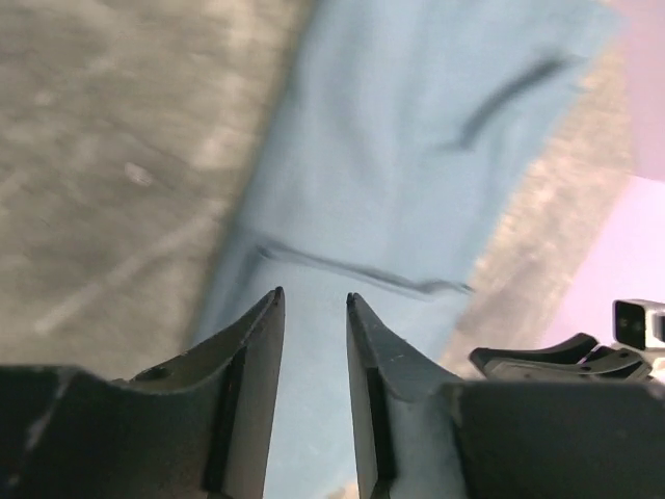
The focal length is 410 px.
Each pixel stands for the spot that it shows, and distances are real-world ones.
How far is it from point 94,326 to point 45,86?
88 millimetres

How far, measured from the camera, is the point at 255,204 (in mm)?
186

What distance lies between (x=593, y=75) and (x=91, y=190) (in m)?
0.45

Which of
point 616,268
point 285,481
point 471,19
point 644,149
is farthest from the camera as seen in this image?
point 616,268

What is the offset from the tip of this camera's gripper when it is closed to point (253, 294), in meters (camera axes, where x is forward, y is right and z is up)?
(0.060, -0.034, -0.004)

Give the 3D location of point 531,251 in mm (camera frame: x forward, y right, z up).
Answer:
(495, 245, 1)

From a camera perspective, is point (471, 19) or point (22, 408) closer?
point (22, 408)

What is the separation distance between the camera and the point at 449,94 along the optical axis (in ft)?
0.82

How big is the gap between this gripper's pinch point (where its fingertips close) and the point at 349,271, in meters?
0.11

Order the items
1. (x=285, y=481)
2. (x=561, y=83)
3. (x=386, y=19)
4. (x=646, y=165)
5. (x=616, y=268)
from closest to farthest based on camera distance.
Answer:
(x=386, y=19)
(x=285, y=481)
(x=561, y=83)
(x=646, y=165)
(x=616, y=268)

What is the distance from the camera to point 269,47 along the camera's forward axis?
0.16 meters

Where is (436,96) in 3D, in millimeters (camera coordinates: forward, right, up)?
(243, 64, 94)

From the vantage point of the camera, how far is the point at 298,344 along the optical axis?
0.830ft

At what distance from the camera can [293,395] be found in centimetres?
27.2

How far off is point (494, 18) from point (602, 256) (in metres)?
0.64

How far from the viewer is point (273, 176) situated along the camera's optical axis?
0.613ft

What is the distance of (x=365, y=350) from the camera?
92mm

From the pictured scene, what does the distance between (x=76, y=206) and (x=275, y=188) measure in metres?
0.08

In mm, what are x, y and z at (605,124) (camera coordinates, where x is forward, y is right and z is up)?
(485, 331, 154)

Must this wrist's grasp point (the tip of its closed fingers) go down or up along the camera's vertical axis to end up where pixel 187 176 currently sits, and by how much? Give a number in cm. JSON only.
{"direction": "up", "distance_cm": 4.7}

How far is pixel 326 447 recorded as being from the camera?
338 millimetres

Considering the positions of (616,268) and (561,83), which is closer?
(561,83)

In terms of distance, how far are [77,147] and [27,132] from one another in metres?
0.01

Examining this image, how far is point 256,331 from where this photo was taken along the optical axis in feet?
0.34

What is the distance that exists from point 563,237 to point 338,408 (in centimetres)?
43.0

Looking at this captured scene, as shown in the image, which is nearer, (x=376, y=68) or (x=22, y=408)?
(x=22, y=408)

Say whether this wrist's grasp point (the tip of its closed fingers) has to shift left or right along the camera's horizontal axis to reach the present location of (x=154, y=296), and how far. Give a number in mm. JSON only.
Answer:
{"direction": "left", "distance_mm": 68}
